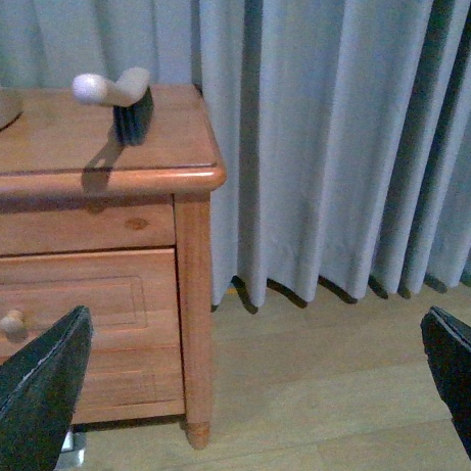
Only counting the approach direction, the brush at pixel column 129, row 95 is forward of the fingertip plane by 36.5 centimetres.
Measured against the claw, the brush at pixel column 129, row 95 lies left.
